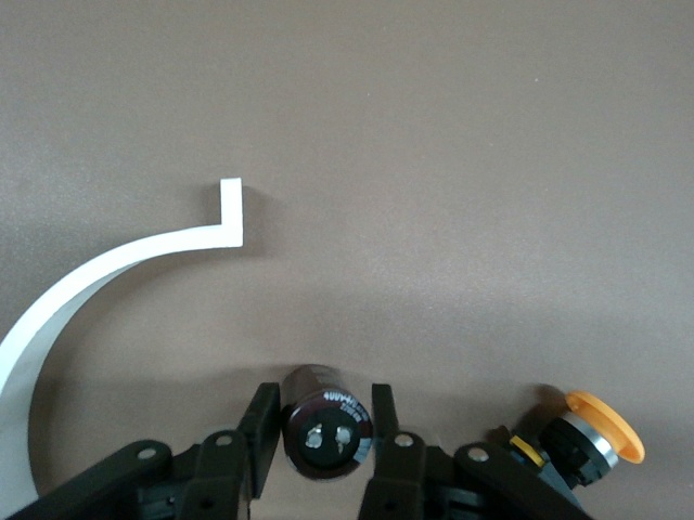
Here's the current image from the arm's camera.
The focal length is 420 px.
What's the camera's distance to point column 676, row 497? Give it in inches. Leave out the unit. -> 8.9
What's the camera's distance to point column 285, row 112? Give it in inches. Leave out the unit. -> 7.1
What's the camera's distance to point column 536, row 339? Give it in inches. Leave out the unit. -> 8.2
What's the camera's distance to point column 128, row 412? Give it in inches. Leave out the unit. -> 6.4
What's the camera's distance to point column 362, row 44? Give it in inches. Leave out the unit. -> 7.5
